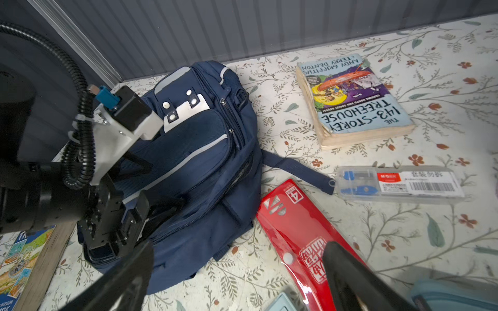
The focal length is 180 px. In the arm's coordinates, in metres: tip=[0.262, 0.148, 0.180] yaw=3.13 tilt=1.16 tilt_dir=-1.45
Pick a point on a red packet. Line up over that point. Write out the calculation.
Red packet: at (299, 231)
Going straight down, the gripper lands at: (278, 279)
Error right in the image ≈ 0.036 m
Error up in the image ≈ 0.047 m
Image right, in the arm's axes = (cos(yaw), sin(yaw)) = (cos(3.13), sin(3.13)) = (-1.000, 0.012)
Image up, in the arm's axes = (-sin(yaw), cos(yaw)) = (-0.012, -1.000)
Move = error right * image right + error up * image up = 0.036 * (-1.000, 0.012) + 0.047 * (-0.012, -1.000) = (-0.037, -0.047) m
Goal = tip + move = (0.262, 0.148) + (-0.037, -0.047) = (0.225, 0.101) m
Distance to move = sqrt((-0.037)^2 + (-0.047)^2) = 0.060 m
Lined up to begin with (within 0.02 m)? 0.060 >= 0.02, so no
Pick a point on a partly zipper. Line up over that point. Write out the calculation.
Partly zipper: at (246, 167)
Going straight down, the gripper lands at: (278, 279)
Error right in the image ≈ -0.023 m
Error up in the image ≈ 0.127 m
Image right, in the arm's axes = (cos(yaw), sin(yaw)) = (cos(3.13), sin(3.13)) = (-1.000, 0.012)
Image up, in the arm's axes = (-sin(yaw), cos(yaw)) = (-0.012, -1.000)
Move = error right * image right + error up * image up = -0.023 * (-1.000, 0.012) + 0.127 * (-0.012, -1.000) = (0.021, -0.127) m
Goal = tip + move = (0.262, 0.148) + (0.021, -0.127) = (0.283, 0.021) m
Distance to move = sqrt(0.021^2 + (-0.127)^2) = 0.129 m
Lined up to begin with (within 0.02 m)? 0.129 >= 0.02, so no
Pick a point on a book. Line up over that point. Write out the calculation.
Book: at (357, 112)
Going straight down, the gripper lands at: (278, 279)
Error right in the image ≈ 0.160 m
Error up in the image ≈ 0.202 m
Image right, in the arm's axes = (cos(yaw), sin(yaw)) = (cos(3.13), sin(3.13)) = (-1.000, 0.012)
Image up, in the arm's axes = (-sin(yaw), cos(yaw)) = (-0.012, -1.000)
Move = error right * image right + error up * image up = 0.160 * (-1.000, 0.012) + 0.202 * (-0.012, -1.000) = (-0.162, -0.200) m
Goal = tip + move = (0.262, 0.148) + (-0.162, -0.200) = (0.100, -0.052) m
Distance to move = sqrt((-0.162)^2 + (-0.200)^2) = 0.257 m
Lined up to begin with (within 0.02 m)? 0.257 >= 0.02, so no
